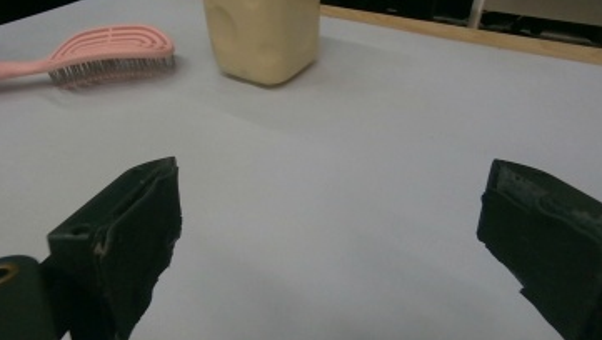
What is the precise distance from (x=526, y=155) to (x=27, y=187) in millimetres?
335

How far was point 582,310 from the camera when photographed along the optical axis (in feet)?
0.218

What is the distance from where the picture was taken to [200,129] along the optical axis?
0.925 feet

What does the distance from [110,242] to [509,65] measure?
375 millimetres

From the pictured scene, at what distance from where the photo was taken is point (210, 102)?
0.311 meters

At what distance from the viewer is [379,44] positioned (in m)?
0.388

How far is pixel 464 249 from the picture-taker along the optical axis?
0.192 m

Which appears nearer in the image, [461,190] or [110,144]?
[461,190]

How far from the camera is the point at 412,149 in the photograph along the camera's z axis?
25.4 cm

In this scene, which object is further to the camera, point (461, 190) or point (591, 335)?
point (461, 190)

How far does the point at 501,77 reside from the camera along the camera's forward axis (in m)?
0.323

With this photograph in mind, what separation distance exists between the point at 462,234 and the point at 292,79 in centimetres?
20.5

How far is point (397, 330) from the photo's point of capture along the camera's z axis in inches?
6.38

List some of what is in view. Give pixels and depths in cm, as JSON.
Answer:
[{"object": "brush", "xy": [107, 52], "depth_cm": 32.3}]

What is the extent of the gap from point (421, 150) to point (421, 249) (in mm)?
83

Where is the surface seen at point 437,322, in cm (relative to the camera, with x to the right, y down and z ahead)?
(6.1, 6.8, 16.4)

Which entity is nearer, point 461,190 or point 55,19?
point 461,190

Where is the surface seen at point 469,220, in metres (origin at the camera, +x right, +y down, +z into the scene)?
(0.094, 0.028, 0.205)
